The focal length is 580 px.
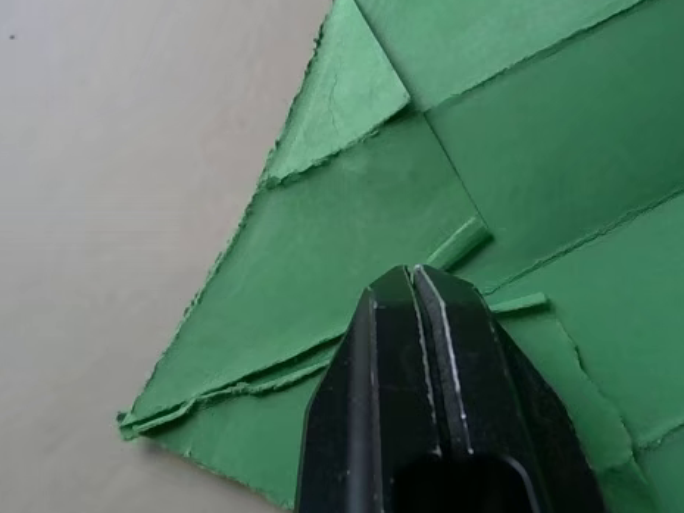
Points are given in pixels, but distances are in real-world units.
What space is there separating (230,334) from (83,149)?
0.177 ft

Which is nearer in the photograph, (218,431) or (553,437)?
(553,437)

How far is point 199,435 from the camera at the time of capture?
96mm

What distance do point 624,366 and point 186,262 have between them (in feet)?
0.26

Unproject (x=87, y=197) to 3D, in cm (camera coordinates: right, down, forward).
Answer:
(-5.1, -1.2, 11.9)

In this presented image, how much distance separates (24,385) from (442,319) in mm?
77

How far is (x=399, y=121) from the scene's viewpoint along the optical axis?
0.11 meters

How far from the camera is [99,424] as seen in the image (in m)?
0.10

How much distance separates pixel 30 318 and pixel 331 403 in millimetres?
71

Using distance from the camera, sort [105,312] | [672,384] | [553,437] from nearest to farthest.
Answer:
[553,437] < [672,384] < [105,312]

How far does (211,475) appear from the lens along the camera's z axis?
0.09 m

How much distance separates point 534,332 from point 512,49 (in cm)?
5.5

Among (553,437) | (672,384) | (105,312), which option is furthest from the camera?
(105,312)

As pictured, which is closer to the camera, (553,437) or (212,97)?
(553,437)

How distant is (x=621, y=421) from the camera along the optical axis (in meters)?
0.09

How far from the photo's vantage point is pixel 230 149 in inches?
4.67

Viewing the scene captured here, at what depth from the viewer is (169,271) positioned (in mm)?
110

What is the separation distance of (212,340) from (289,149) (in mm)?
40

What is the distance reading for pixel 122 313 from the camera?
108 mm

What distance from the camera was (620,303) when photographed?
0.09 meters

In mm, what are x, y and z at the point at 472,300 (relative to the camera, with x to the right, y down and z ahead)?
(19, 6, 83)

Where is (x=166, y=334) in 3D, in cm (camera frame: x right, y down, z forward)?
(-3.1, 1.4, 10.5)
